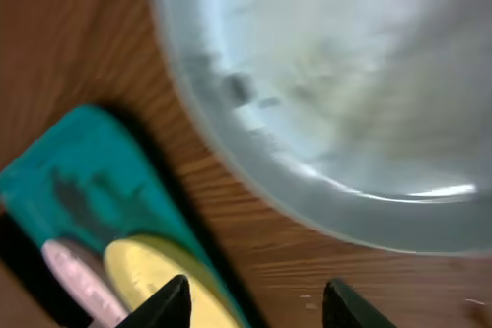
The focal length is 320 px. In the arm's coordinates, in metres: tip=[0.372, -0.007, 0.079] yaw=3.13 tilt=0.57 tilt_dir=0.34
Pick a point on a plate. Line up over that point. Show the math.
Plate: at (387, 98)
Spot straight below the gripper: (348, 161)
Error right in the picture ≈ 0.011 m
Error up in the picture ≈ 0.035 m
Picture right, in the arm's axes = (cos(yaw), sin(yaw)) = (cos(3.13), sin(3.13)) = (-1.000, 0.012)
Picture up, in the arm's axes = (-sin(yaw), cos(yaw)) = (-0.012, -1.000)
Move = error right * picture right + error up * picture up = 0.011 * (-1.000, 0.012) + 0.035 * (-0.012, -1.000) = (-0.011, -0.035) m
New position = tip + move = (0.372, -0.007) + (-0.011, -0.035) = (0.361, -0.042) m
Distance to move = sqrt((-0.011)^2 + (-0.035)^2) = 0.037 m
Lined up to begin with (within 0.02 m)? 0.037 >= 0.02, so no
